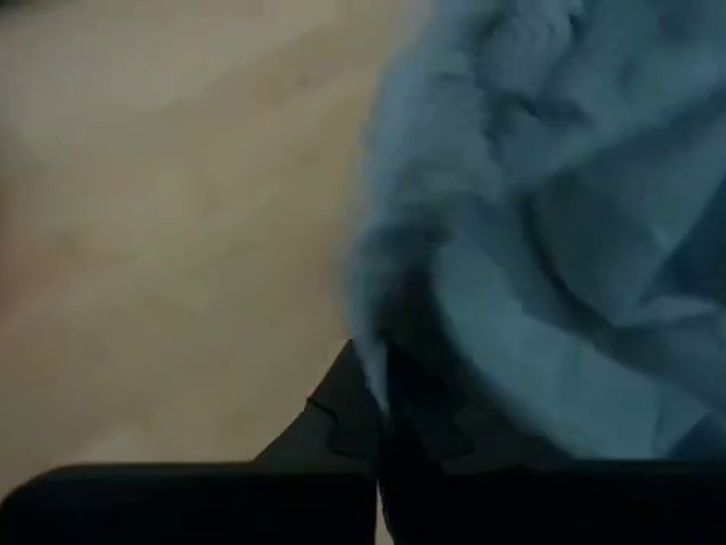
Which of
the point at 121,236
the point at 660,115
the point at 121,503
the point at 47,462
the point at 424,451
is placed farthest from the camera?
the point at 121,236

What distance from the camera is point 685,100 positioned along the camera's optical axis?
183 mm

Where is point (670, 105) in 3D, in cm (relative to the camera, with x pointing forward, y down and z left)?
(18.3, -6.0, -11.1)

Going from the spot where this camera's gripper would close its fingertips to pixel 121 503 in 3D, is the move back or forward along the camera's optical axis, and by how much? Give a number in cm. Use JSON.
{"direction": "back", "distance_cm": 7.6}

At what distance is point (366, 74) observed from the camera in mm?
359

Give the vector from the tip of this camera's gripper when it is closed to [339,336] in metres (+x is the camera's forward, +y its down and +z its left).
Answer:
(0.202, 0.021, 0.018)

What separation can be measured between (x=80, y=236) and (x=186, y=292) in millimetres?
79

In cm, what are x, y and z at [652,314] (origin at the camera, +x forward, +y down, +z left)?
(19.7, 1.6, -11.2)

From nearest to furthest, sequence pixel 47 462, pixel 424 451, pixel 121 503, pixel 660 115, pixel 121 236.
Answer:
pixel 121 503
pixel 424 451
pixel 660 115
pixel 47 462
pixel 121 236

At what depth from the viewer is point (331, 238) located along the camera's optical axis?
0.326m

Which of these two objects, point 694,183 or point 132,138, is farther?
point 132,138

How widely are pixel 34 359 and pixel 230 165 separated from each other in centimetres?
17.3

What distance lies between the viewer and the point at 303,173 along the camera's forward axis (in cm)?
33.5

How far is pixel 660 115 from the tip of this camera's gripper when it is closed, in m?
0.149

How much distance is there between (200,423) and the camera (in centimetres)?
28.8

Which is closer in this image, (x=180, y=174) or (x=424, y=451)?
(x=424, y=451)

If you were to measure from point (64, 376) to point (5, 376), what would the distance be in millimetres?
35

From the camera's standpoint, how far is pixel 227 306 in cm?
30.7

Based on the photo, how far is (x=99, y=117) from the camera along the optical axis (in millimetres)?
325

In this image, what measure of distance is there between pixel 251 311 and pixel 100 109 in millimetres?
177

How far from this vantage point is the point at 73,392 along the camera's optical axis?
0.281m

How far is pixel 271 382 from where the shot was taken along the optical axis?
29.9 centimetres

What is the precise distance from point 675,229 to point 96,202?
0.319 m

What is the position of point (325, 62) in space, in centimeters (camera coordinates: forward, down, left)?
(35.8, -15.3, 2.8)

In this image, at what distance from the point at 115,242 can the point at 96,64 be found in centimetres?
13.5

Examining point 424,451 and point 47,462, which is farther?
point 47,462

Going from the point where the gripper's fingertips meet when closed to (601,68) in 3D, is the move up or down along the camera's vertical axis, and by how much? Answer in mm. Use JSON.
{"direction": "up", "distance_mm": 91}
